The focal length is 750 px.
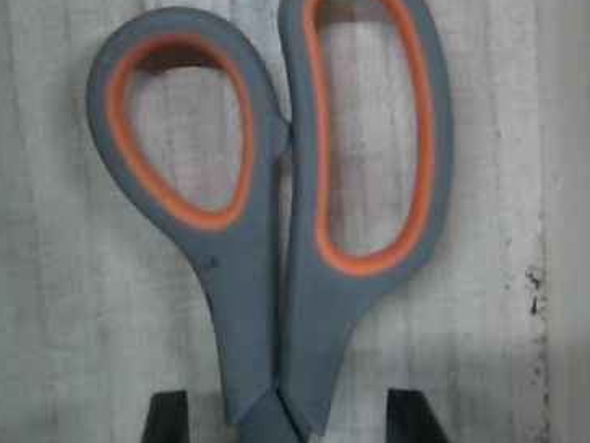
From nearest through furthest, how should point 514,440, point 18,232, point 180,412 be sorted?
point 180,412, point 18,232, point 514,440

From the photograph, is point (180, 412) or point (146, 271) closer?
point (180, 412)

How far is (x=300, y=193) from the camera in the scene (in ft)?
0.55

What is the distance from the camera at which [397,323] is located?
0.18 meters

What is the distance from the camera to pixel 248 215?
0.16 m

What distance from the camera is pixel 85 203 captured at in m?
0.17

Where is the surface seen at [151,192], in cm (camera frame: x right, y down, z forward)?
(-3.2, -0.6, 16.4)

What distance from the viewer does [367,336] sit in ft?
0.60

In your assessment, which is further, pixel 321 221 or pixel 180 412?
pixel 321 221

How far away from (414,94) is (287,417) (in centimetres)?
7.9

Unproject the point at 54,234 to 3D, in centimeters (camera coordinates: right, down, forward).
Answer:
(-5.5, 0.3, 16.9)

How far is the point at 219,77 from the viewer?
0.17m

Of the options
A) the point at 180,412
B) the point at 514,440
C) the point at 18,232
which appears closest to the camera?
the point at 180,412

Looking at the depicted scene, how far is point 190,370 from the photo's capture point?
0.18 m

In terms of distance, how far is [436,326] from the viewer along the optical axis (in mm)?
186

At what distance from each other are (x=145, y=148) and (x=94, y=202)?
0.02m

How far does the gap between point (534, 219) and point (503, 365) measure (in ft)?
0.12

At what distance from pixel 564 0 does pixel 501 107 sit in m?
0.03

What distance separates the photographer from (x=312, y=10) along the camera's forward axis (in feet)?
0.54

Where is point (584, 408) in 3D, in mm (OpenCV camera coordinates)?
(66, 42, 180)

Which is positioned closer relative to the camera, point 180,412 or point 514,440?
point 180,412

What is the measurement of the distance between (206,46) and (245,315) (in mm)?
60

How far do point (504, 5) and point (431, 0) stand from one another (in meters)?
0.02
